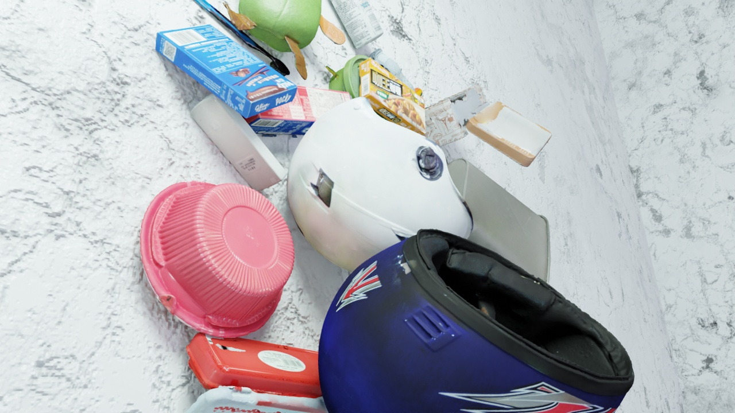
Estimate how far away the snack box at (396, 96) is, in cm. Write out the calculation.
Endpoints: (359, 75), (425, 121)
True span ≈ 13.6 cm
Span in the image = √((425 − 359)² + (121 − 75)²) = 80 px
Focal length ≈ 530 px
Depth = focal length × true span / span in the image = 530 × 13.6 / 80 = 90.1 cm
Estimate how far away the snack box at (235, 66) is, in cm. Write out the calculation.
Endpoints: (171, 30), (275, 107)
True span ≈ 15.7 cm
Span in the image = √((275 − 171)² + (107 − 30)²) = 129 px
Depth = focal length × true span / span in the image = 530 × 15.7 / 129 = 64.5 cm
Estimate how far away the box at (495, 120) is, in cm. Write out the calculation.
Endpoints: (431, 105), (529, 165)
True span ≈ 21.8 cm
Span in the image = √((529 − 431)² + (165 − 105)²) = 115 px
Depth = focal length × true span / span in the image = 530 × 21.8 / 115 = 100.5 cm
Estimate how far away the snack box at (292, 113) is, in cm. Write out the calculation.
Endpoints: (246, 120), (351, 97)
True span ≈ 15.5 cm
Span in the image = √((351 − 246)² + (120 − 97)²) = 107 px
Depth = focal length × true span / span in the image = 530 × 15.5 / 107 = 76.8 cm
